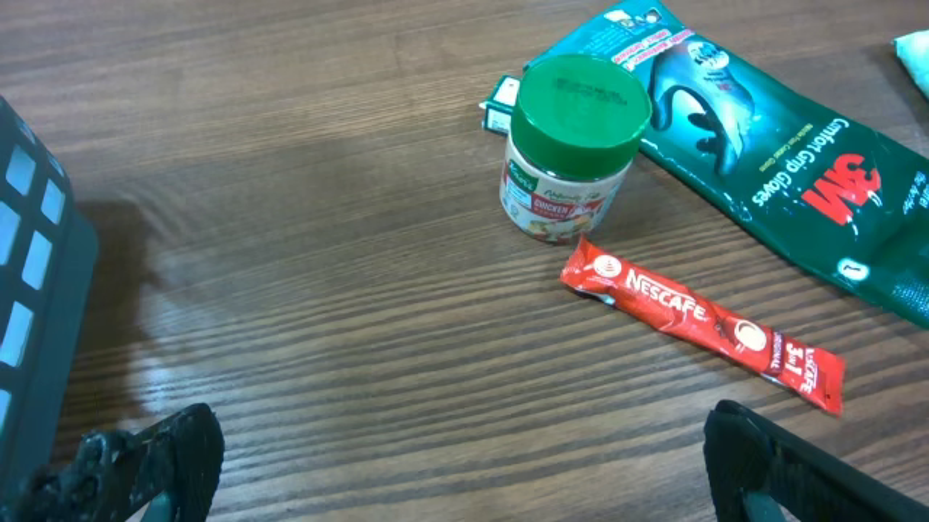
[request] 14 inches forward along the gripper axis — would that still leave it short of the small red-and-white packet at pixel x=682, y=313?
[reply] no
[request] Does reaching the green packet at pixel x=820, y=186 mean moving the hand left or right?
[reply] right
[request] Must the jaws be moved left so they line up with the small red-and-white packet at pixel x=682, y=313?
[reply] no
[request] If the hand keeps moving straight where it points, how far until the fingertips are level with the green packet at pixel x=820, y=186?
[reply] 21.5 centimeters
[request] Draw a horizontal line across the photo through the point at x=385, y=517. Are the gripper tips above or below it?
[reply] above
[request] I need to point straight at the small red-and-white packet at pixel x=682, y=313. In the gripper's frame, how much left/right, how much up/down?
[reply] right by 11.7 centimeters, down by 6.5 centimeters
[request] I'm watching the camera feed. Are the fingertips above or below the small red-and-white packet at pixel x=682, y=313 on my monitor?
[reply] below
